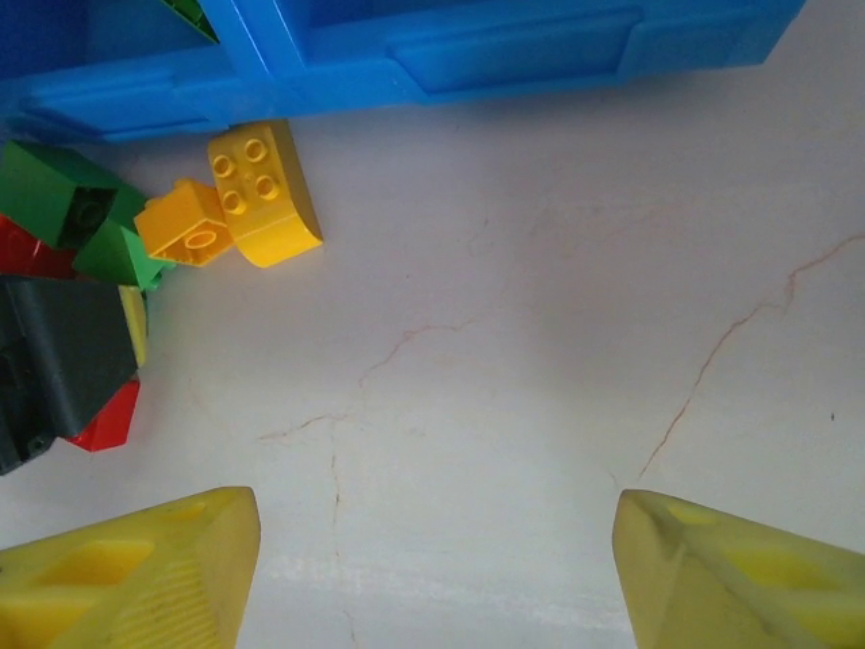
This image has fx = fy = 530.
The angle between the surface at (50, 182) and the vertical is 78°.
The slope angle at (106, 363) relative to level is 89°.
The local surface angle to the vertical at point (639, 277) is 90°.
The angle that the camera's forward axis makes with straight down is 15°.
